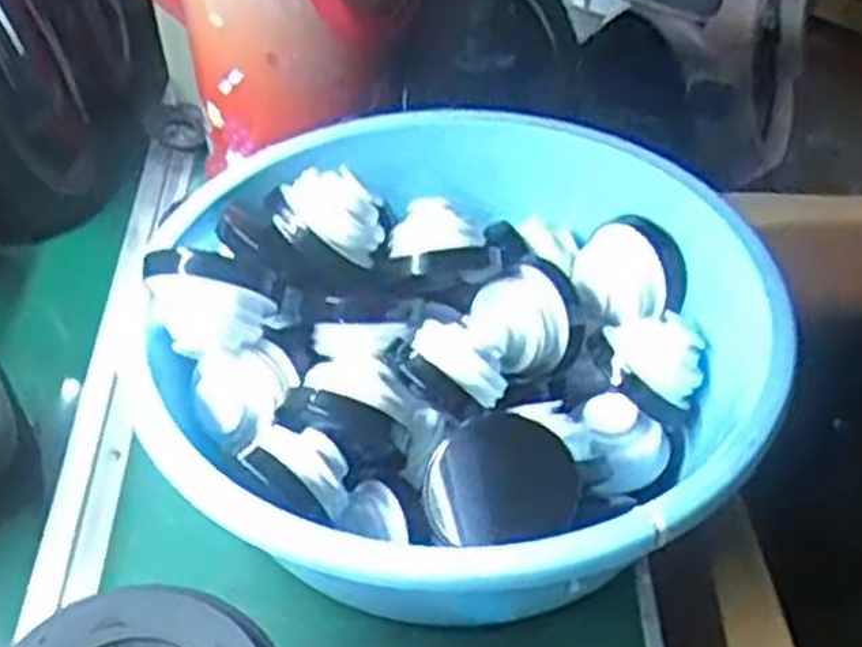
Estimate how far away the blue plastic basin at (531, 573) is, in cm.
57.6
